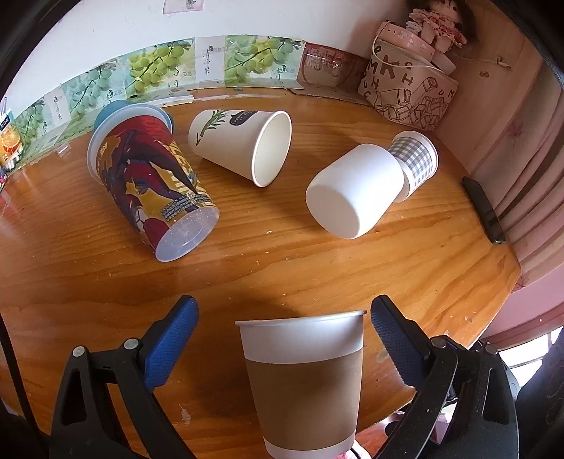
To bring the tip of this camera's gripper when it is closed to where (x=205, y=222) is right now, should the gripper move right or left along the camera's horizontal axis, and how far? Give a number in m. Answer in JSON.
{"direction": "left", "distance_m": 0.052}

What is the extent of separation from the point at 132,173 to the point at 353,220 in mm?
164

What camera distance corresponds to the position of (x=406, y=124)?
0.38 m

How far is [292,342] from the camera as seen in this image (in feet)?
0.28

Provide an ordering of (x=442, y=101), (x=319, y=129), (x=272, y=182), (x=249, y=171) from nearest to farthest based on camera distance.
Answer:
1. (x=249, y=171)
2. (x=272, y=182)
3. (x=319, y=129)
4. (x=442, y=101)

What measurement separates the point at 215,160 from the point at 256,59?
0.31 m

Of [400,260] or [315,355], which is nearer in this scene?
[315,355]

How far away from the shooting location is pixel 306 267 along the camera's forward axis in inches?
6.73

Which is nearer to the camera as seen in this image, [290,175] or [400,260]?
[400,260]

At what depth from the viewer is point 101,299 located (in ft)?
0.41

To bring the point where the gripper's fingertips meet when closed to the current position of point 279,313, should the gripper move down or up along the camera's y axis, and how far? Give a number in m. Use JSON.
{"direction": "down", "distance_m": 0.021}

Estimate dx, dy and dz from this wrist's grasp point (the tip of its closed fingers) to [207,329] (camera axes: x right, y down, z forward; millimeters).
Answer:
(-52, 29, 3)

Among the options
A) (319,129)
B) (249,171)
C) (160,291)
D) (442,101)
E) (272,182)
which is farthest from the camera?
(442,101)

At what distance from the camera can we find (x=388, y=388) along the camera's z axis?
12.6 centimetres

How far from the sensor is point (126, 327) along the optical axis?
0.392ft

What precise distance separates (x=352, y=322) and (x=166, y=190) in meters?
0.13

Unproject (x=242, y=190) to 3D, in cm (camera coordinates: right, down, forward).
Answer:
(-3.8, -4.3, 20.1)

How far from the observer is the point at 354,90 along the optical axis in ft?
1.38

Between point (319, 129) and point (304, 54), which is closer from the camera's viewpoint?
point (319, 129)

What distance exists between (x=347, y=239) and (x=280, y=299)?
0.08m

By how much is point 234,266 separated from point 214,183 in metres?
0.09

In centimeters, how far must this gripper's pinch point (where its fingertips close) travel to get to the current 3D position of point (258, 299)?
2.9

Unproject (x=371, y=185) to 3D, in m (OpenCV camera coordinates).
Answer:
(0.070, -0.040, 0.159)

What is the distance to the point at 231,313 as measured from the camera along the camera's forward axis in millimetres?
143

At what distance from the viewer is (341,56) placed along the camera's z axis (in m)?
0.34

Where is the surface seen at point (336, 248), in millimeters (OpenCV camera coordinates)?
(46, 11, 185)

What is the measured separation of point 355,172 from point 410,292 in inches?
4.76
